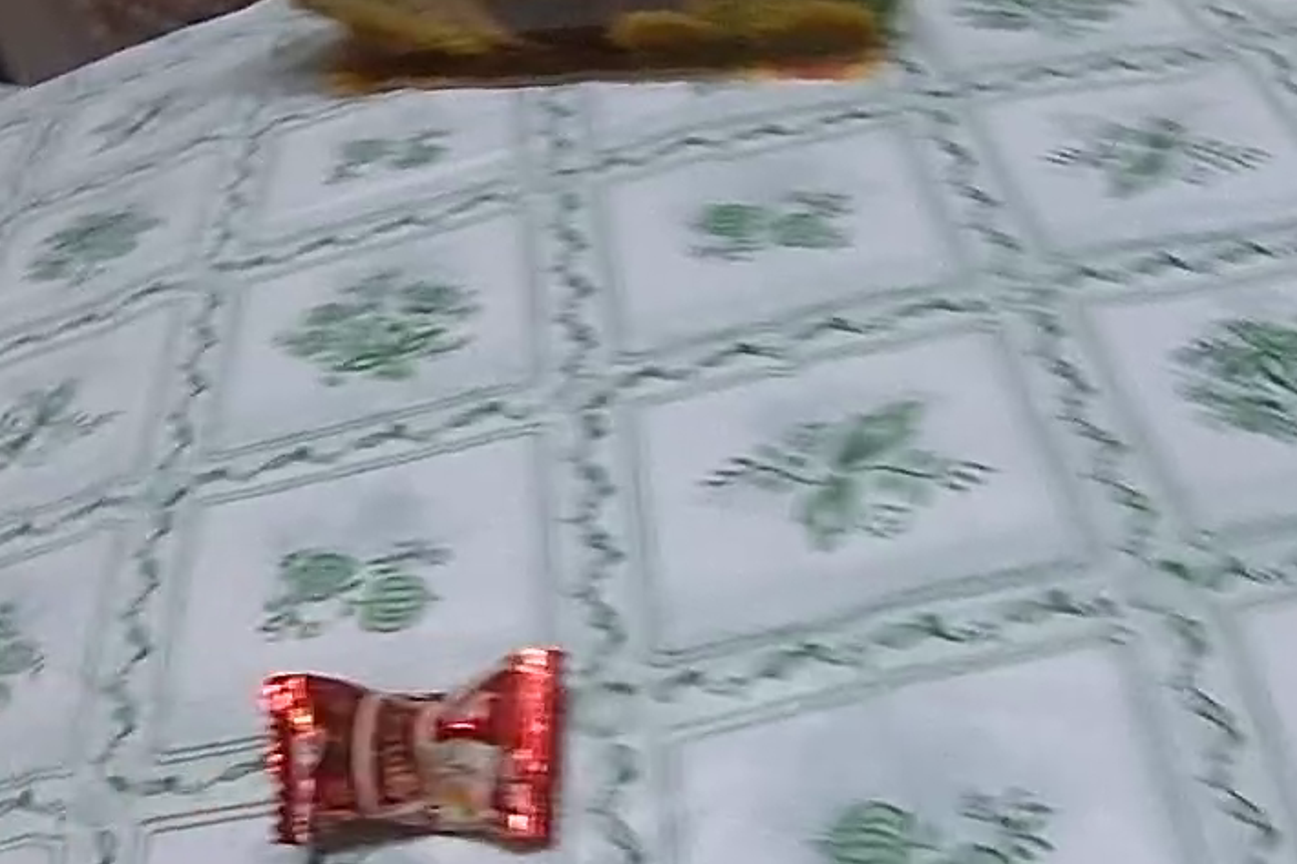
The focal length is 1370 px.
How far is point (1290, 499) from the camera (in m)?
0.221
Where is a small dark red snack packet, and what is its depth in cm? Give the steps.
Pixel: (426, 764)
Edges: (267, 748), (558, 748)
Apparent size = 558 - 267 = 291 px
Real size ≈ 5.0 cm
Depth = focal length · real size / apparent size = 1370 · 5.0 / 291 = 23.5 cm
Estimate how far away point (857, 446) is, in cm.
26.3
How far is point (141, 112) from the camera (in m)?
0.480
